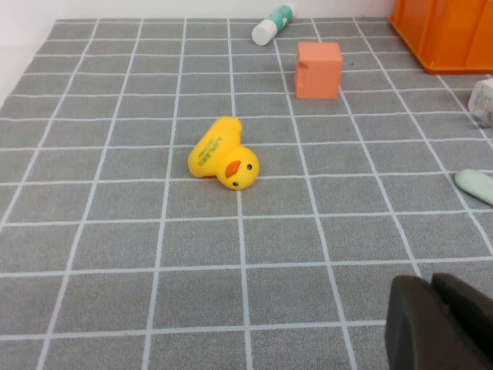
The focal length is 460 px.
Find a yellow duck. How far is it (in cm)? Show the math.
Location: (219, 156)
Opposite edges: (203, 137), (255, 178)
Size in the image = √((255 − 203)² + (178 − 137)²) = 66 px
Physical size ≈ 4.3 cm
Depth = focal length × physical size ÷ size in the image = 460 × 4.3 ÷ 66 = 30.0 cm
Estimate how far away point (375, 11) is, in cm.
57.3
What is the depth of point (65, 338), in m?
0.234
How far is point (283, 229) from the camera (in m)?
0.292
